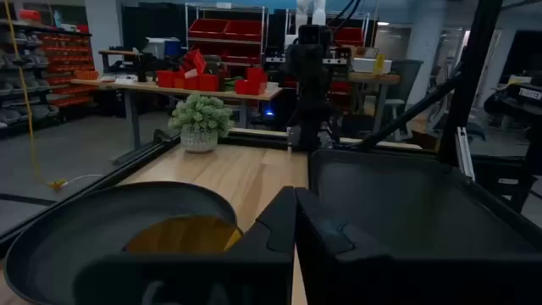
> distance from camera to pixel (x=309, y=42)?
23 inches
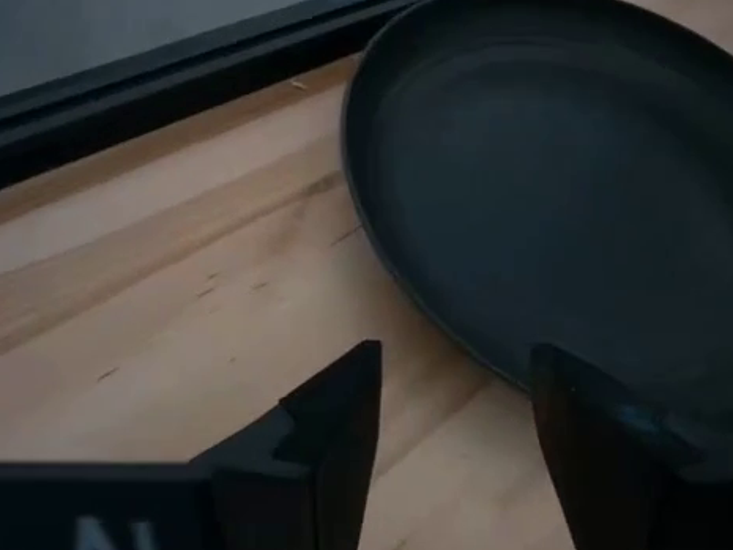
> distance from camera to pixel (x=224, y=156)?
9 inches
